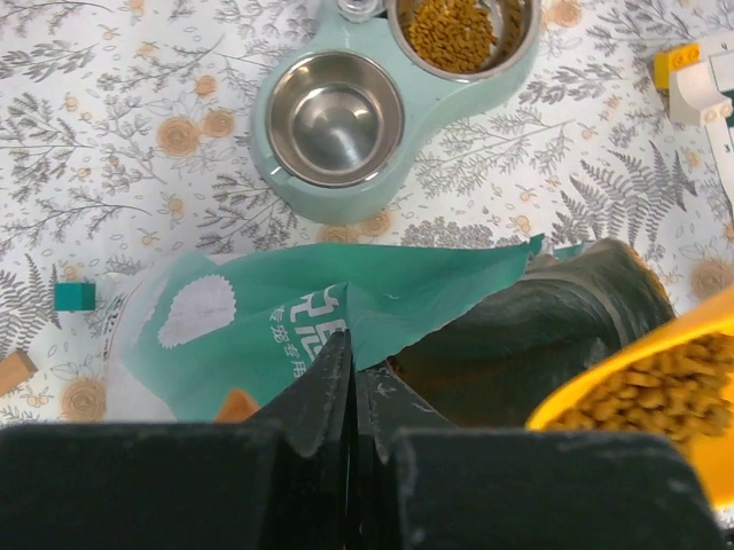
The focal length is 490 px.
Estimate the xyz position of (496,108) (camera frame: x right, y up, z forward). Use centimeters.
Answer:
(12.6, 16.3, 48.3)

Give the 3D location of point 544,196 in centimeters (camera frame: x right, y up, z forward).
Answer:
(17.2, 7.6, 48.0)

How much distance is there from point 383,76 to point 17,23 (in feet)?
1.187

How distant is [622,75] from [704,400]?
0.437 m

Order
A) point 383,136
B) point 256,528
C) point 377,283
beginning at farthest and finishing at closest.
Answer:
point 383,136 > point 377,283 > point 256,528

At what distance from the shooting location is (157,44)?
473 millimetres

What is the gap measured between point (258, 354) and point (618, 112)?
462 millimetres

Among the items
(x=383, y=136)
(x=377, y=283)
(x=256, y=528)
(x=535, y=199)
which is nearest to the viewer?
(x=256, y=528)

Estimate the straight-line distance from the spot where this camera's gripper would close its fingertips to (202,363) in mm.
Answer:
71

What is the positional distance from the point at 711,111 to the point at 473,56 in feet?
0.731

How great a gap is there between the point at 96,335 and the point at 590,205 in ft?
1.598

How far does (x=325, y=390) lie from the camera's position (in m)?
0.096

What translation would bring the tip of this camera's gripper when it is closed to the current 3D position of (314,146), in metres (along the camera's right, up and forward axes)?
(-0.044, 0.139, 0.305)

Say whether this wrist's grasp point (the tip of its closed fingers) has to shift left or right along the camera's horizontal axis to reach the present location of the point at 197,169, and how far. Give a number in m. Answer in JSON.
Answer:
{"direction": "left", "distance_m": 0.157}

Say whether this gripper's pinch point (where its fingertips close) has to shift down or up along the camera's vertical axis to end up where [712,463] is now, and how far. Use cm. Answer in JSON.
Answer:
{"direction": "down", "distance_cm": 3.8}

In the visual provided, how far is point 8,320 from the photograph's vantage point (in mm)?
453

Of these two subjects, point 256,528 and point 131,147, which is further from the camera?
point 131,147

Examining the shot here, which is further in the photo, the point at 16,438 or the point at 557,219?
the point at 557,219

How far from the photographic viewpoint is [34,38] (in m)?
0.469

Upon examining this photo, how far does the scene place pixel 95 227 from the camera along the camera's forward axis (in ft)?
1.513

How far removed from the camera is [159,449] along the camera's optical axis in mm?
33

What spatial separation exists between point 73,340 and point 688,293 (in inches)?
23.25

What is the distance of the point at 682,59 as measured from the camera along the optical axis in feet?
1.516

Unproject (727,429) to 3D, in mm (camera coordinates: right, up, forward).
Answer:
(114, -49, 155)

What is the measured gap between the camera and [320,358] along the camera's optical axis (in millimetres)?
117

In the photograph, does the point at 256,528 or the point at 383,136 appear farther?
the point at 383,136

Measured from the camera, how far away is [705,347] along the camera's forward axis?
0.512ft
